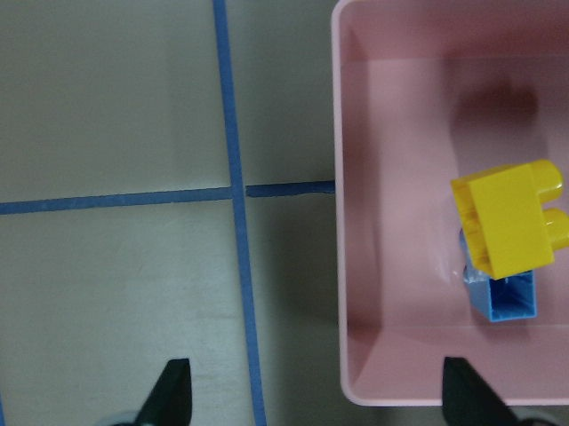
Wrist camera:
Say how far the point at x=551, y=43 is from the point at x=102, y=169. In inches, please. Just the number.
14.3

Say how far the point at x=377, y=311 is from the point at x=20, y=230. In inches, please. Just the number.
12.4

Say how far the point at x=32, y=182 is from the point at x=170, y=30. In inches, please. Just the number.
6.8

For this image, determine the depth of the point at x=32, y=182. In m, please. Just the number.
0.350

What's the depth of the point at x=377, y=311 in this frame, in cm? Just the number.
34.8

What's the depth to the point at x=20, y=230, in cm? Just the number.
35.5

